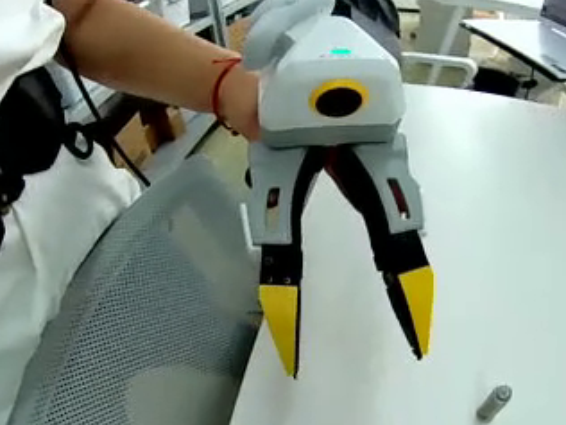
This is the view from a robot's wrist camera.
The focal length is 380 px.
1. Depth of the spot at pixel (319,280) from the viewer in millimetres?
393
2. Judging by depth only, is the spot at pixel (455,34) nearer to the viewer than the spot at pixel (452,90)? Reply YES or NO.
NO
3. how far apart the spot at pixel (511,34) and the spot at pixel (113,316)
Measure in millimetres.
867
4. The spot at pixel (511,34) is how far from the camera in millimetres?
662
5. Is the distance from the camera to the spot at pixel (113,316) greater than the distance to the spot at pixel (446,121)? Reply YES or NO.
NO
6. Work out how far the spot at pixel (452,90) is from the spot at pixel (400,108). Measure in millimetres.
585
